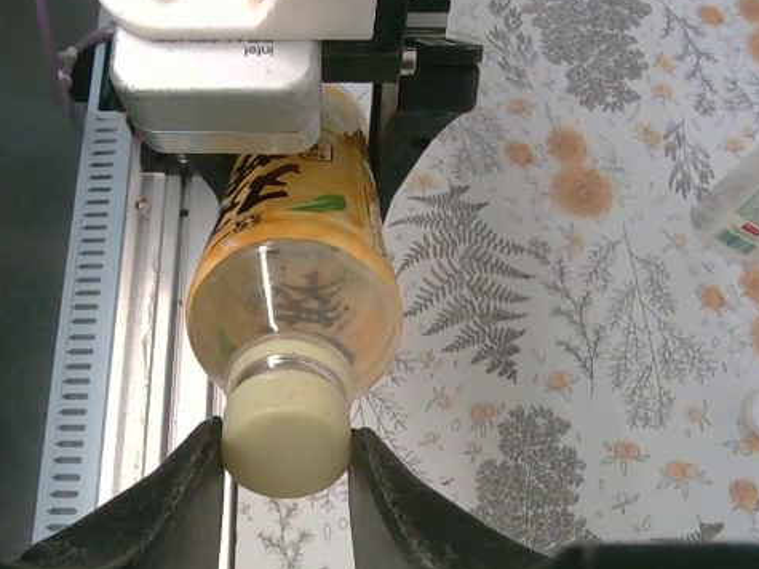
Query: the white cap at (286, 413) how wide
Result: 2.8 cm.
